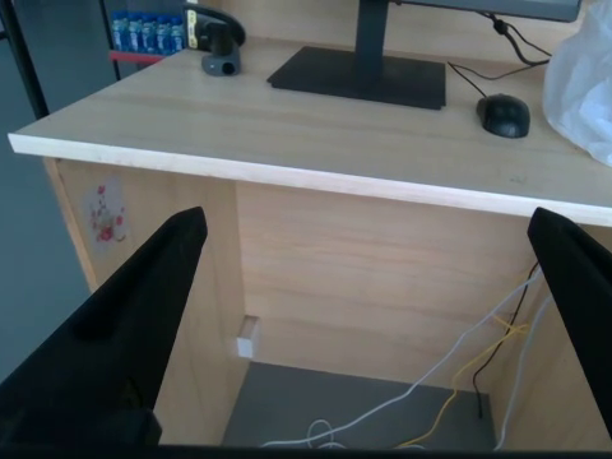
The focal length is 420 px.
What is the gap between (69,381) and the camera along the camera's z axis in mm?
71

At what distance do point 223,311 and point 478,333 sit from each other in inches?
26.00

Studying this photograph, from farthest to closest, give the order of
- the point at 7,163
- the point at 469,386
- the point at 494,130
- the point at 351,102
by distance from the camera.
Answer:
the point at 7,163
the point at 469,386
the point at 351,102
the point at 494,130

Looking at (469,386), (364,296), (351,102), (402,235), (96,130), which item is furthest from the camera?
(469,386)

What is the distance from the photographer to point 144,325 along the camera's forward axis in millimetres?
92

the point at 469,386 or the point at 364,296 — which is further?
the point at 469,386

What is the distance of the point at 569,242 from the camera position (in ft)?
0.344

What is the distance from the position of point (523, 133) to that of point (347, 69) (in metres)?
0.265

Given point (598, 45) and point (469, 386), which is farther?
point (469, 386)

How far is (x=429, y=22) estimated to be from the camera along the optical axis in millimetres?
711

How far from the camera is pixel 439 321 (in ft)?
3.577

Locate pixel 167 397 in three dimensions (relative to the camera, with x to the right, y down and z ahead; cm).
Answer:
(-24.8, 30.7, 78.2)

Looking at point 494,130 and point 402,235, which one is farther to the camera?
point 402,235

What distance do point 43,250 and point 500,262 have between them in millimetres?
1663

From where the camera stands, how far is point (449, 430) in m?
1.136

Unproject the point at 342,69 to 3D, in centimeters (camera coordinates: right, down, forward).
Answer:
(5.4, -22.7, 59.9)

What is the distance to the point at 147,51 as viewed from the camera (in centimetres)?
188.8

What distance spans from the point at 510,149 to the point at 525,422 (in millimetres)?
827

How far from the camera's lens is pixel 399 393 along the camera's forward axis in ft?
4.008

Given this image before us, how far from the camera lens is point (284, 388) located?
1.250m

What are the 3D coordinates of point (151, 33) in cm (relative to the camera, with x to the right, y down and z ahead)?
(-63.5, -81.2, 181.9)

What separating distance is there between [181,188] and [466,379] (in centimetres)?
98.0

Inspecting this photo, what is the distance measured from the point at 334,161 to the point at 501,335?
906 millimetres
